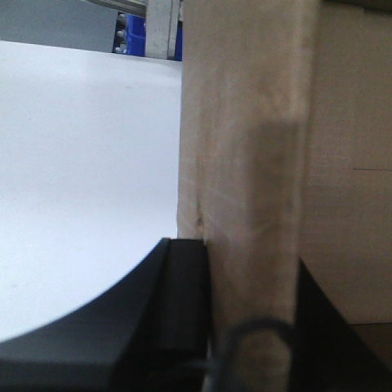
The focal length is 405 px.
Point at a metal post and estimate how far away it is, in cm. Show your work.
Pixel: (161, 28)
Edges: (145, 28), (176, 30)
Size in pixels = √((176 - 145)² + (30 - 28)²) = 31 px
True size ≈ 5.5 cm
Distance = focal length · true size / size in pixels = 405 · 5.5 / 31 = 71.9 cm
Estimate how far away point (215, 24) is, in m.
0.13
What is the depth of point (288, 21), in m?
0.07
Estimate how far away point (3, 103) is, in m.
0.61
